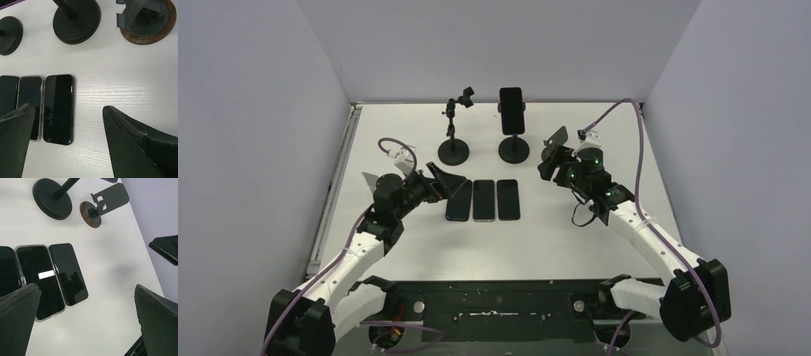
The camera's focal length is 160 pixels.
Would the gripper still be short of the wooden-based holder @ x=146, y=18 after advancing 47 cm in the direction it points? no
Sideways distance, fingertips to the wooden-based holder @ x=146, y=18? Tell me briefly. About 13.6 cm to the right, I think.
